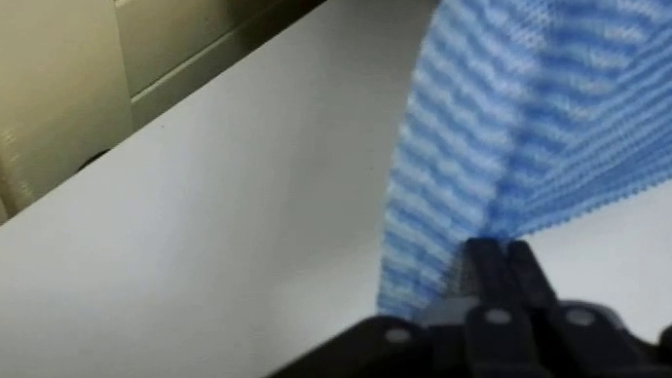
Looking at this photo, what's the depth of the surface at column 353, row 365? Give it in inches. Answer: approx. 4.3 inches
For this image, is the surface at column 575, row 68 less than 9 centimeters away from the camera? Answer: no
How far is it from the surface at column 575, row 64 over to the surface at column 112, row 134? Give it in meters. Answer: approx. 0.389 meters
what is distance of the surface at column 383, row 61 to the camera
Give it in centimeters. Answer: approx. 49.1 centimeters
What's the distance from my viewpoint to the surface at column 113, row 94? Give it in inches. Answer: approx. 18.8 inches
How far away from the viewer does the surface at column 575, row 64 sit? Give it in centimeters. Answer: approx. 17.1 centimeters
